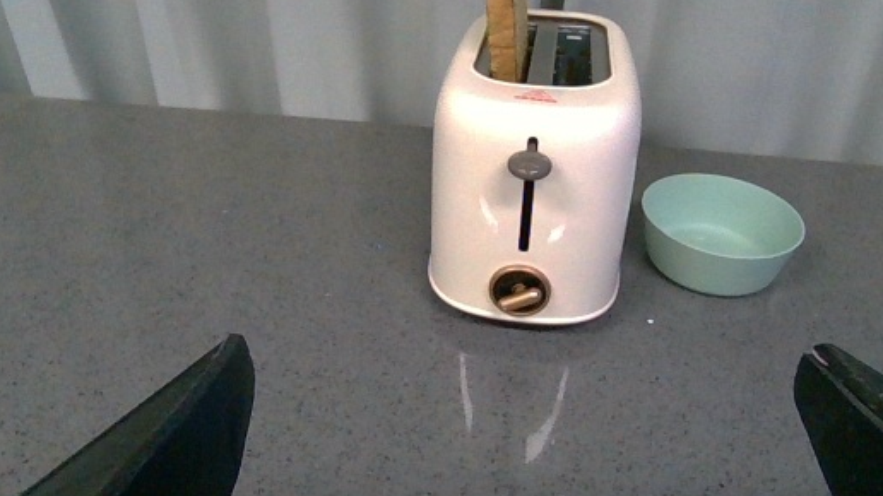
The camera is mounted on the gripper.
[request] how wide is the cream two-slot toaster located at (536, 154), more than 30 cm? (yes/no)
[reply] No
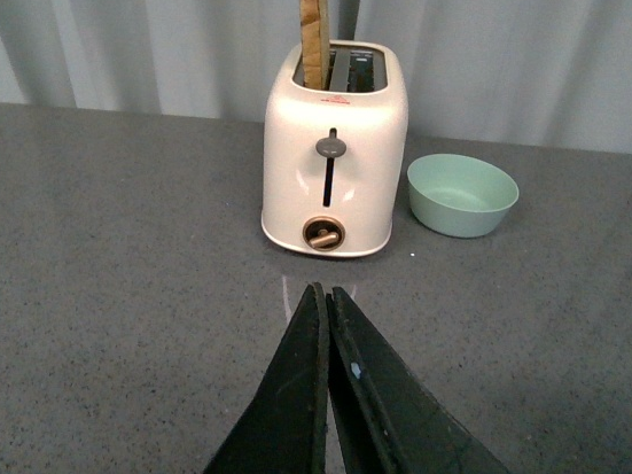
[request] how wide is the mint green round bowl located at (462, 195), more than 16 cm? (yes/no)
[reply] No
